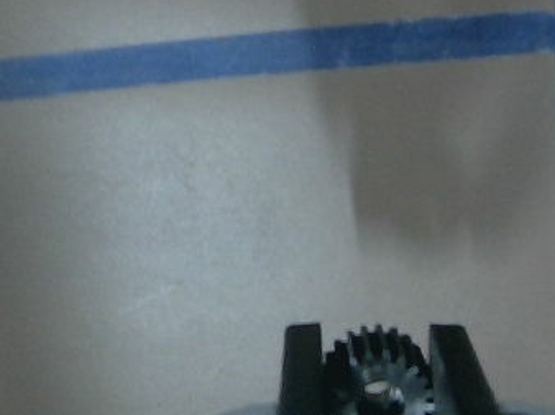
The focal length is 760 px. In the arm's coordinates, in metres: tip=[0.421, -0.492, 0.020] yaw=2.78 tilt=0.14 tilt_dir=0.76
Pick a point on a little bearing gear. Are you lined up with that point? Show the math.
Little bearing gear: at (378, 378)
Spot straight below the gripper: (373, 298)
Gap right in the picture ≈ 0.001 m
Gap up in the picture ≈ 0.012 m, after correcting for the viewing angle (in raw pixels, the point is below the landing spot)
Picture right, in the arm's axes = (cos(yaw), sin(yaw)) = (cos(2.78), sin(2.78)) = (-0.935, 0.354)
Picture up, in the arm's axes = (-sin(yaw), cos(yaw)) = (-0.354, -0.935)
Move = gap right * picture right + gap up * picture up = 0.001 * (-0.935, 0.354) + 0.012 * (-0.354, -0.935) = (-0.005, -0.011) m
New position = tip + move = (0.421, -0.492) + (-0.005, -0.011) = (0.416, -0.503) m
Distance to move = sqrt((-0.005)^2 + (-0.011)^2) = 0.012 m
Lined up (within 0.02 m)? 0.012 < 0.02, so yes
